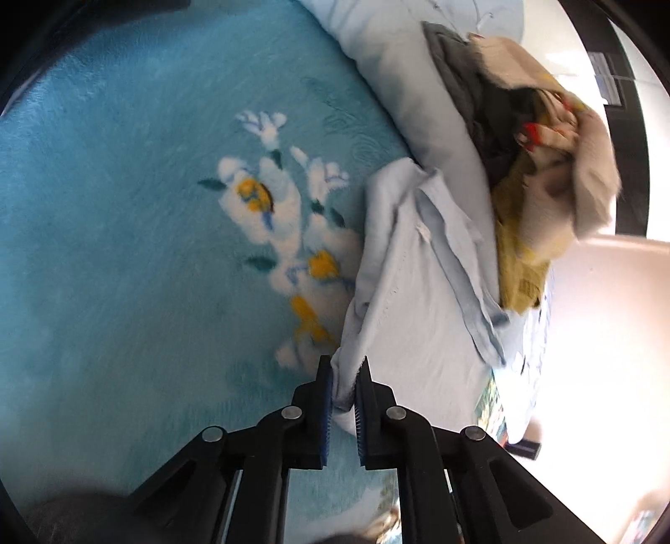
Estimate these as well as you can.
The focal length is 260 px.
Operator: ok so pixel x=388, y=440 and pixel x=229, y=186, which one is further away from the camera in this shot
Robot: Pixel x=229, y=186.
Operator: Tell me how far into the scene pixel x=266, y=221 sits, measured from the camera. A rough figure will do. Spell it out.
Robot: Sixteen centimetres.
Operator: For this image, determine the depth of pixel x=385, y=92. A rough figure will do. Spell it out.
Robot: Twenty-one centimetres.
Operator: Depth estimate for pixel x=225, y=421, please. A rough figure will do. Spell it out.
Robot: Fourteen centimetres.
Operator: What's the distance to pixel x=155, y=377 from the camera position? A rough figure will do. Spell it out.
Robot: Eleven centimetres.
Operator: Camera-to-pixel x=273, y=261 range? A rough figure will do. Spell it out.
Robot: Sixteen centimetres.
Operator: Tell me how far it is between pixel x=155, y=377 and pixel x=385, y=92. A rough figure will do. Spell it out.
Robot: Thirty-one centimetres.
